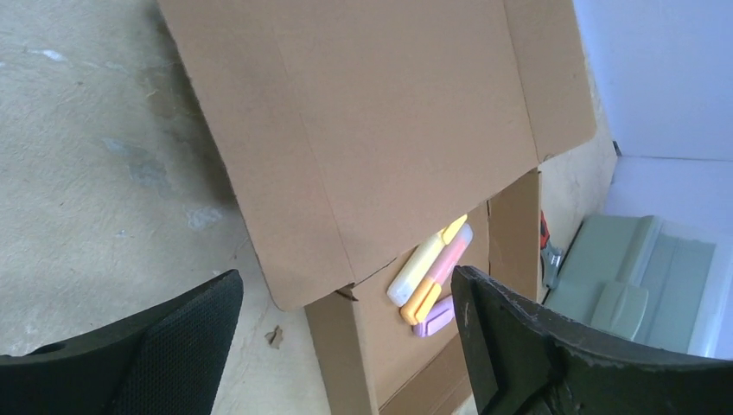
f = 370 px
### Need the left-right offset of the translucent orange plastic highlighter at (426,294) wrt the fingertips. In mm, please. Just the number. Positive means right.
59

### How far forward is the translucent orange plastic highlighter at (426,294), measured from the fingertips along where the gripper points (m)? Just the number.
0.093

